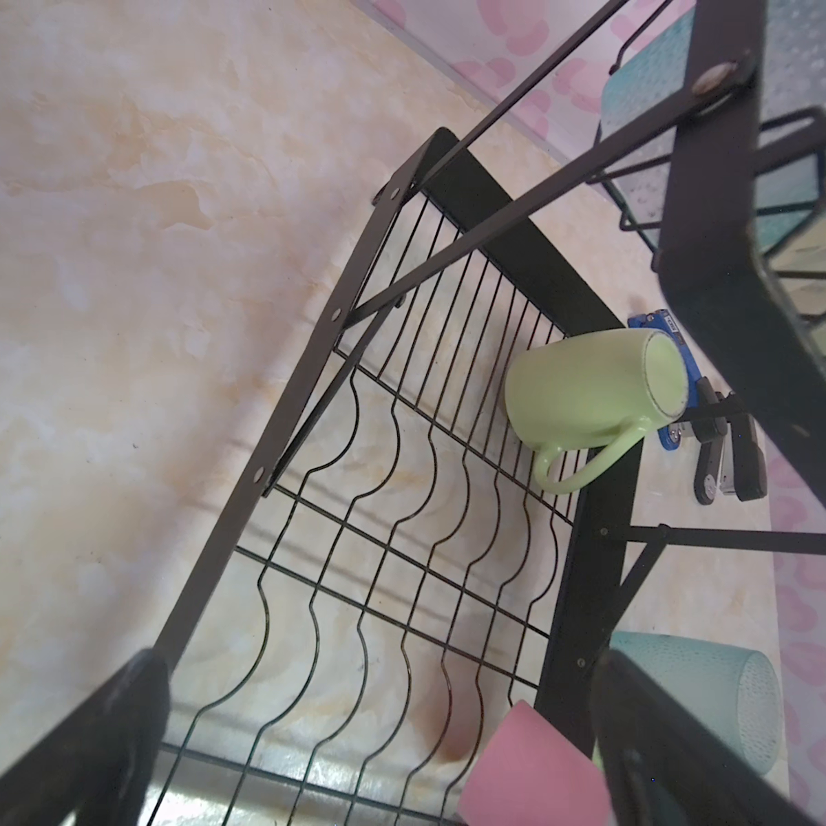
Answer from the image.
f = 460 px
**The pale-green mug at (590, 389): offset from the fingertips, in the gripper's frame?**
Right: 5.9 inches, then down: 1.6 inches, then forward: 8.9 inches

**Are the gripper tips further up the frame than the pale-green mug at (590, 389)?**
No

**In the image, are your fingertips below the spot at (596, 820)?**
No

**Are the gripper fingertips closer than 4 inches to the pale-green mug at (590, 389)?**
No

